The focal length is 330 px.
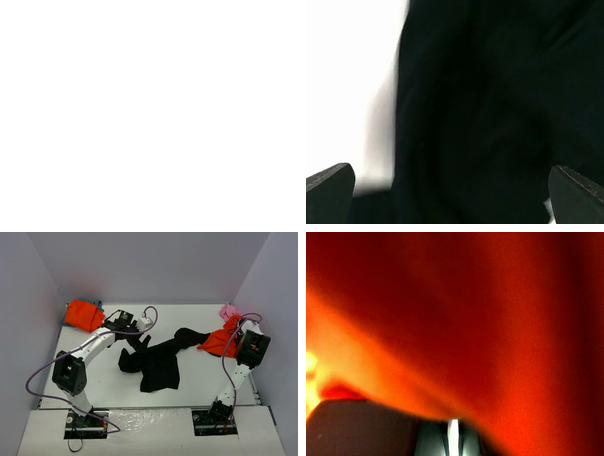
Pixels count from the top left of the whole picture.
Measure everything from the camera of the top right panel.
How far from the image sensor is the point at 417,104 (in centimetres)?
24.1

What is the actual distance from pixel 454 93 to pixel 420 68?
0.031 m

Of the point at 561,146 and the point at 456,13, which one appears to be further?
the point at 561,146

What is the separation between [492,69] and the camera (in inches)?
9.75

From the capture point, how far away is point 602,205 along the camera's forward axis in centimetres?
9.3

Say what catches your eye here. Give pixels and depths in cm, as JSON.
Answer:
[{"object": "black t-shirt", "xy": [535, 94], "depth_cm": 25.2}]

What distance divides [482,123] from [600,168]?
11.0 cm

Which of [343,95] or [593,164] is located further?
[593,164]

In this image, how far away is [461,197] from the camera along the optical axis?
0.834 ft

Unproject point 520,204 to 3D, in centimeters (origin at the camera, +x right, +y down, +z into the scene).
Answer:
(5.2, 7.3, 25.8)

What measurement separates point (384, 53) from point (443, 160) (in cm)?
9.0

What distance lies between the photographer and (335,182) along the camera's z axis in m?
0.133

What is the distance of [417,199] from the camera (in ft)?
0.818

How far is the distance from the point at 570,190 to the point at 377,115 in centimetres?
16.3

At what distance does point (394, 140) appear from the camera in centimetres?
24.9

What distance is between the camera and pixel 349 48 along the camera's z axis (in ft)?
0.782

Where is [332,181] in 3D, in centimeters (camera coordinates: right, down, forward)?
(-4.8, 2.7, 13.0)
